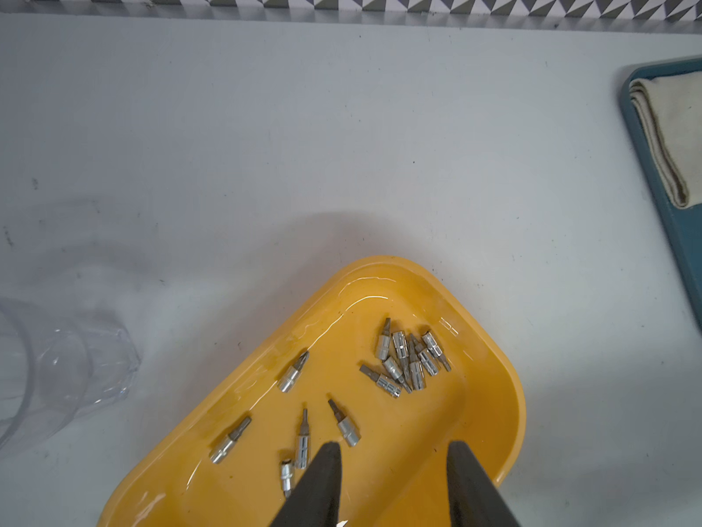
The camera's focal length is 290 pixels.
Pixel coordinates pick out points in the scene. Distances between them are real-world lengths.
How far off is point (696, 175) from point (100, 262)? 56.3 cm.
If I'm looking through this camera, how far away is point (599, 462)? 24.9 cm.
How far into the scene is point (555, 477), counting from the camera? 24.3 cm.
